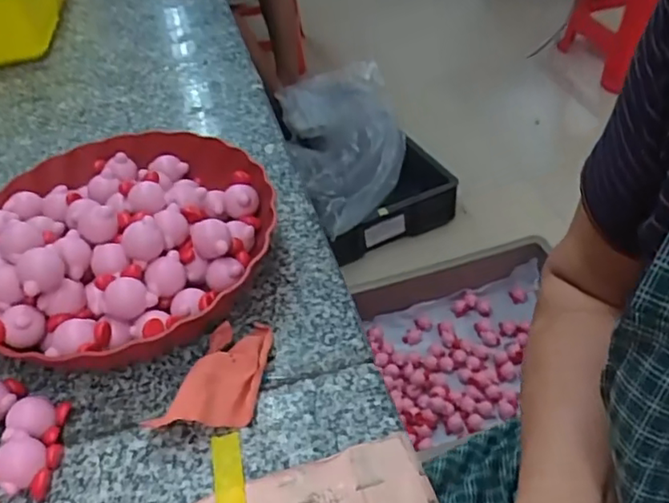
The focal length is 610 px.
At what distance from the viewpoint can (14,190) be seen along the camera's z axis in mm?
511

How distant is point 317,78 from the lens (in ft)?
6.157

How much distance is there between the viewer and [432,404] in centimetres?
118.7

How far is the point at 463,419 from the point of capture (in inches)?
46.31

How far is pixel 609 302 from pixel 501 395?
0.881m

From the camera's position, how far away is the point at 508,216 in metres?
1.744

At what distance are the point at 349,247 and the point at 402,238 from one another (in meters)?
0.169

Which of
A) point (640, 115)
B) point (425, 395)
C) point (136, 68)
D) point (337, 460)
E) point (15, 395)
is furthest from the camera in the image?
point (425, 395)

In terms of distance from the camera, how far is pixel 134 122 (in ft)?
2.235

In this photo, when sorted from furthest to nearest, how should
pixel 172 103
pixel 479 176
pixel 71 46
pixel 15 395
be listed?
pixel 479 176 > pixel 71 46 > pixel 172 103 > pixel 15 395

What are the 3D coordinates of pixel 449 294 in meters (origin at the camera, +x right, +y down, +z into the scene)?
(0.259, 0.096, 1.386)

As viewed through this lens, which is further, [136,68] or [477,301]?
[477,301]

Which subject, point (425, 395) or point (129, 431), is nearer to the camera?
point (129, 431)

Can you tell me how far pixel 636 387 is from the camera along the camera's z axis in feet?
0.870

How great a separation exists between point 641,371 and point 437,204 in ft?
4.348

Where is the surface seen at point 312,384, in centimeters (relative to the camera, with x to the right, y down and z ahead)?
(-1.4, 8.7, 39.7)

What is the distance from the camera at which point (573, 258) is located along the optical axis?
0.405 meters

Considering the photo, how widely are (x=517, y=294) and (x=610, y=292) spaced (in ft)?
3.465

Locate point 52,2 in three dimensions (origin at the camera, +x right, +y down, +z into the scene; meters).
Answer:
(-0.413, -0.365, 0.883)

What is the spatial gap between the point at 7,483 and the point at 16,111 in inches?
21.29

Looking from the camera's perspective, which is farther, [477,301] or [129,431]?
[477,301]

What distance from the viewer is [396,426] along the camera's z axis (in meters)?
0.372

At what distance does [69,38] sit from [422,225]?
0.982 m
